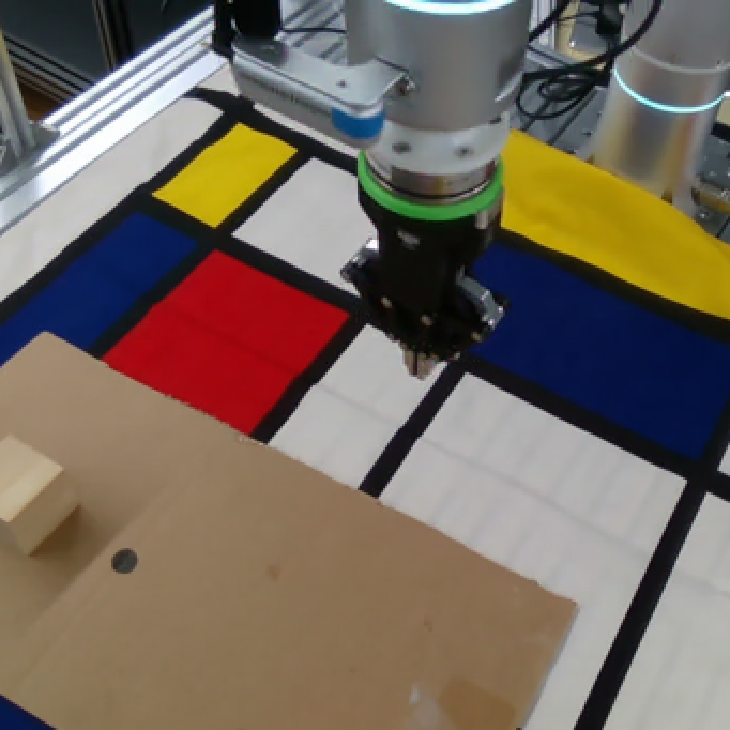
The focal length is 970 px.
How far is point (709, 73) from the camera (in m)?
0.984
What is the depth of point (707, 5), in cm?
92.3
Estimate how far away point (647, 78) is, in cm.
100.0
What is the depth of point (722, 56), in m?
0.971
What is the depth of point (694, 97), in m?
1.004
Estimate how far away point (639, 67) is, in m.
1.000
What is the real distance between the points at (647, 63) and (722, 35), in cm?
7.9
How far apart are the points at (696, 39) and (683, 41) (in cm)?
1.2
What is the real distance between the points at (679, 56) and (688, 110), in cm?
6.6
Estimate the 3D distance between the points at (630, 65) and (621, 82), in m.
0.027
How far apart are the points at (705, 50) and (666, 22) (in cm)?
4.7
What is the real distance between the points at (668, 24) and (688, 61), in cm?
4.2
